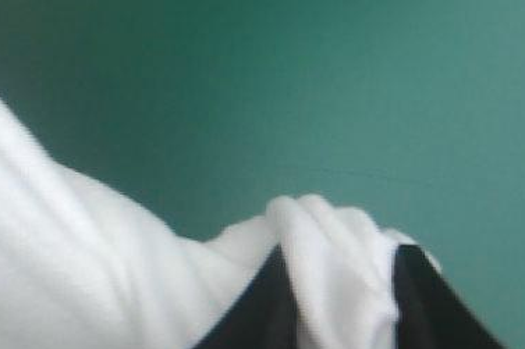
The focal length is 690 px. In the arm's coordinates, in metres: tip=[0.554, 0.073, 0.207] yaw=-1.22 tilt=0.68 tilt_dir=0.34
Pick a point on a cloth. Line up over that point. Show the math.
Cloth: at (112, 310)
Where the gripper would land: (348, 292)
Gap right in the image ≈ -0.051 m
Gap up in the image ≈ -0.003 m
Image right, in the arm's axes = (cos(yaw), sin(yaw)) = (cos(-1.22), sin(-1.22)) = (0.344, -0.939)
Image up, in the arm's axes = (-sin(yaw), cos(yaw)) = (0.939, 0.344)
Move = gap right × image right + gap up × image up = -0.051 × (0.344, -0.939) + (-0.003) × (0.939, 0.344) = (-0.020, 0.047) m
Target = tip + move = (0.554, 0.073) + (-0.020, 0.047) = (0.534, 0.120) m
Length of the move = √((-0.020)² + 0.047²) = 0.051 m
Lined up already (within 0.02 m)? 0.051 ≥ 0.02, so no
